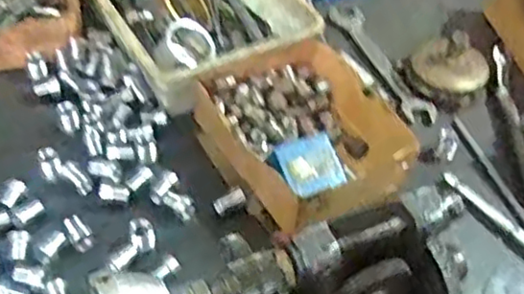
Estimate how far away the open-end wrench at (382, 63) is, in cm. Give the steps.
Edges: (334, 6), (429, 126)
Physical span across the view ≈ 15.6 cm
Span in the image = sqrt((429 - 334)^2 + (126 - 6)^2) = 153 px
Focal length ≈ 660 px
Depth = focal length * physical span / span in the image = 660 * 15.6 / 153 = 67.3 cm
